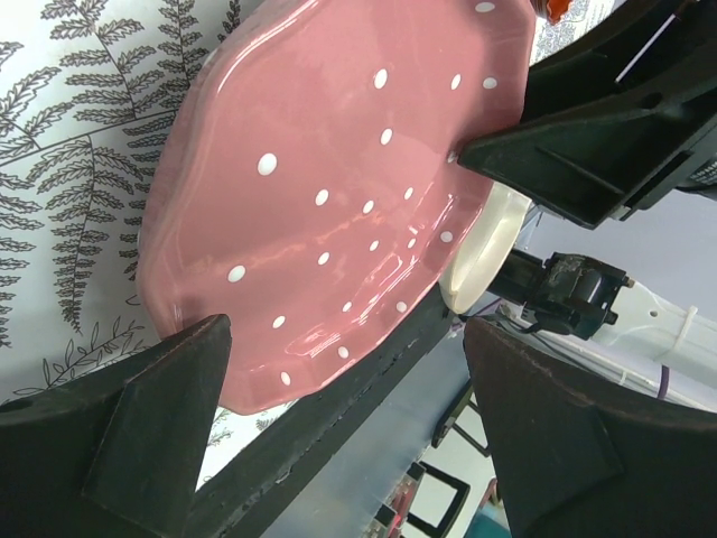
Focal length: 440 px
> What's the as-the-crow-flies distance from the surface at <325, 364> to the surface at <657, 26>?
I'd say 22.8 centimetres.
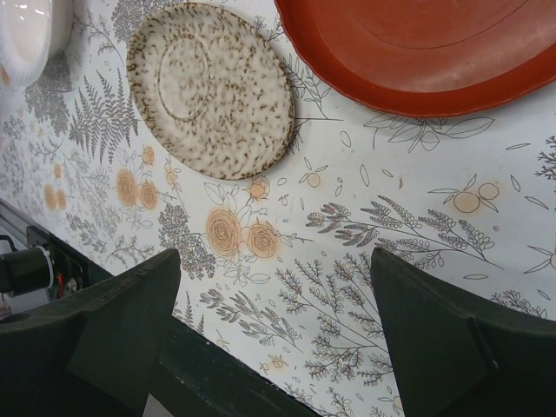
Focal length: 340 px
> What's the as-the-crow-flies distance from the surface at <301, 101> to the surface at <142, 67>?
I'd say 16.0 centimetres.
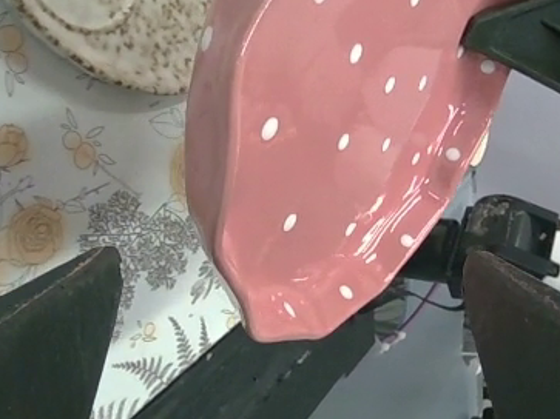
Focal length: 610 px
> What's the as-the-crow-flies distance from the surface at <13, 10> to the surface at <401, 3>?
I'd say 15.6 centimetres.
